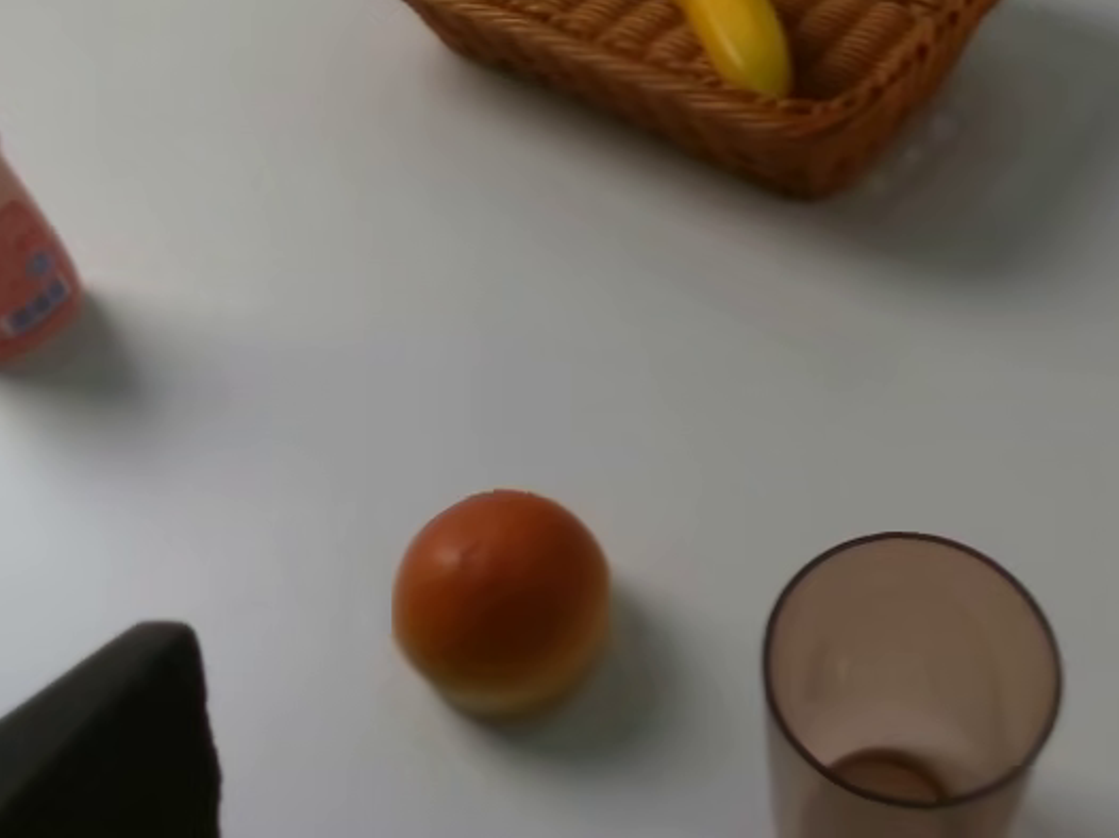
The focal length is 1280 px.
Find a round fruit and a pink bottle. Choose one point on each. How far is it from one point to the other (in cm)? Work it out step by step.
Round fruit: pixel (505, 598), depth ≈ 36.8 cm
Pink bottle: pixel (22, 273), depth ≈ 49.4 cm
Difference in the image plane ≈ 22.2 cm
Depth difference = 49.4 - 36.8 = 12.6 cm
Straight-line distance = sqrt(difference in the image plane^2 + depth difference^2) = sqrt(22.2^2 + 12.6^2) = 25.5 cm
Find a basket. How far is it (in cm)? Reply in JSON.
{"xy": [920, 96], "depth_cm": 55.2}
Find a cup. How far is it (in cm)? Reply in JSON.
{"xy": [913, 690], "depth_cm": 35.7}
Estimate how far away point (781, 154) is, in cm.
51.3
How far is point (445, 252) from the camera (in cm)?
54.0
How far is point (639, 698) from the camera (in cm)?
39.9
